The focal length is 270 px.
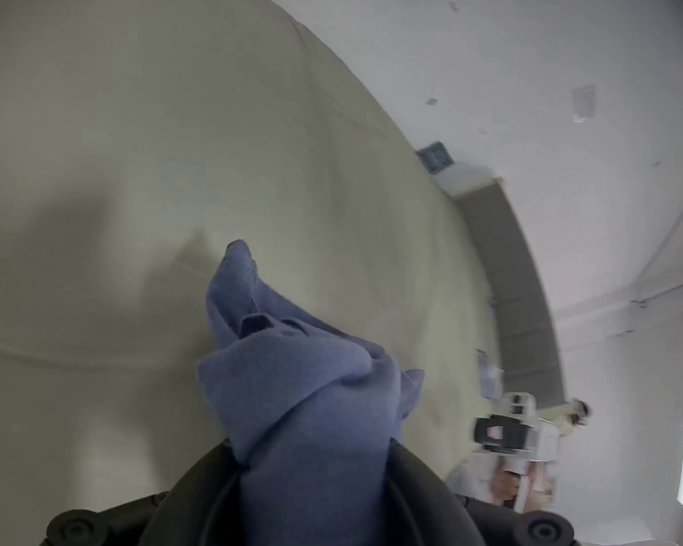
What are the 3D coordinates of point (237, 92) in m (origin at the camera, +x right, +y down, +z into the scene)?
(-0.103, -0.197, 0.239)

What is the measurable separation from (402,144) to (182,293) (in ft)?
2.455

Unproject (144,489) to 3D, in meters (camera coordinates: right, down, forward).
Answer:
(-0.099, 0.108, 0.083)

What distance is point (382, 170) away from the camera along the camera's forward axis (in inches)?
18.54

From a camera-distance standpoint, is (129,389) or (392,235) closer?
(129,389)

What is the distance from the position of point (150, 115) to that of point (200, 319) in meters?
0.163

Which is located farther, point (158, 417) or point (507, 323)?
point (507, 323)

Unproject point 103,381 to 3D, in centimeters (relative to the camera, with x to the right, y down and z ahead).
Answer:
(-11.6, 4.9, 9.1)

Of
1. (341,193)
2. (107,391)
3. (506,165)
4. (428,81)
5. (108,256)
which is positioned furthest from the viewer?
(506,165)

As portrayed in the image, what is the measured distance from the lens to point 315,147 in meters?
0.316

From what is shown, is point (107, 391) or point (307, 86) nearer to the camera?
point (107, 391)

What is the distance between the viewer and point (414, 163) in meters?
0.742

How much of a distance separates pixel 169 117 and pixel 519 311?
4.436 feet

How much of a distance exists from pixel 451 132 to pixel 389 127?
60.6cm

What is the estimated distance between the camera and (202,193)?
172 millimetres

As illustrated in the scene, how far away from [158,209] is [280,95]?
24.8 cm

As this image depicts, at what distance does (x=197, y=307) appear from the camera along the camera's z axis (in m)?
0.147

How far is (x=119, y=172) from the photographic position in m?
0.126

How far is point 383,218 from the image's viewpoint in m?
0.395

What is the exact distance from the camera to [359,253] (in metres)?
0.309

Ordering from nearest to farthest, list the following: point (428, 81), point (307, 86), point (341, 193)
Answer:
1. point (341, 193)
2. point (307, 86)
3. point (428, 81)

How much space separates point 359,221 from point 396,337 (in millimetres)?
148

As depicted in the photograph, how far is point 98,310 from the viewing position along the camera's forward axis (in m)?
0.100
